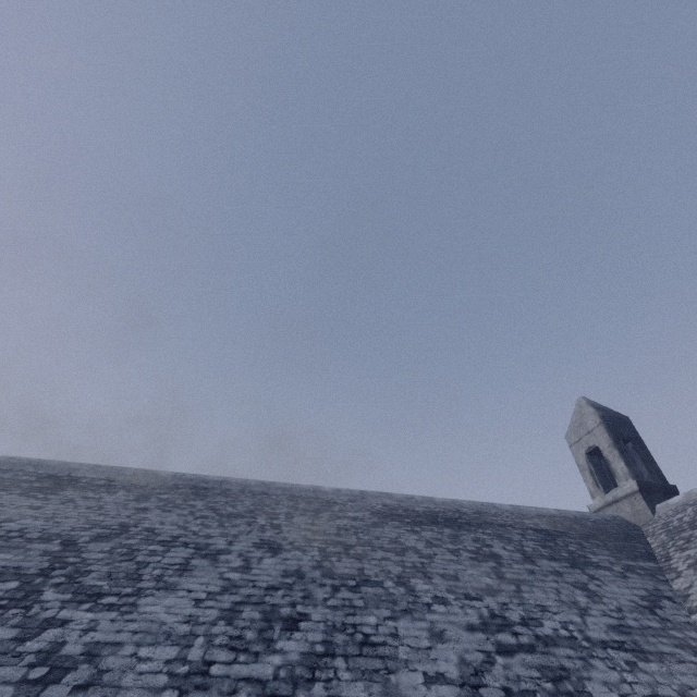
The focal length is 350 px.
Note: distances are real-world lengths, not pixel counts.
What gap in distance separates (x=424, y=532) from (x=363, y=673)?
12.6 feet

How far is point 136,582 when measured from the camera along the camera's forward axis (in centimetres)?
479

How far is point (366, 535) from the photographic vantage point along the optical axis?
693 centimetres

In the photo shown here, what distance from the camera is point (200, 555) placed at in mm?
5570

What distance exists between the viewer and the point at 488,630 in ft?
15.6

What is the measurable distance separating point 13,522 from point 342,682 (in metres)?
6.03

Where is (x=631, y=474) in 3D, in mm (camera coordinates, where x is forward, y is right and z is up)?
(9852, 7989, -3556)

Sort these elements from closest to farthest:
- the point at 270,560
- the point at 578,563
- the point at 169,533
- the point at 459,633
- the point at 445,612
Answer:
1. the point at 459,633
2. the point at 445,612
3. the point at 270,560
4. the point at 169,533
5. the point at 578,563

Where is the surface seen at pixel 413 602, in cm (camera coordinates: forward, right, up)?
(507, 94, -370)

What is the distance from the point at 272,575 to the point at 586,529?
7771 millimetres

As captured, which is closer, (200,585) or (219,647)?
(219,647)

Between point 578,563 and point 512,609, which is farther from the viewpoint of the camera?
point 578,563

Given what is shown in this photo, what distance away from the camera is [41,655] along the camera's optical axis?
3551 mm

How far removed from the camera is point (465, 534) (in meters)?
7.51

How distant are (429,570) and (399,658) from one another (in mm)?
2022

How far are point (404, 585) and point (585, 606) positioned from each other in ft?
9.62

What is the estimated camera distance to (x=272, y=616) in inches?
175

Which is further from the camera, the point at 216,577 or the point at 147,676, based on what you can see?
the point at 216,577

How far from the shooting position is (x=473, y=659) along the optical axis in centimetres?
424

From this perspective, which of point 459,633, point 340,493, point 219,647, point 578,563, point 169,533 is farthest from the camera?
point 340,493

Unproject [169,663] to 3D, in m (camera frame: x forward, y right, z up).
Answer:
(3.64, -1.87, -3.29)

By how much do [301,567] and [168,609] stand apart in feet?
6.37

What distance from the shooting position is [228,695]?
341cm
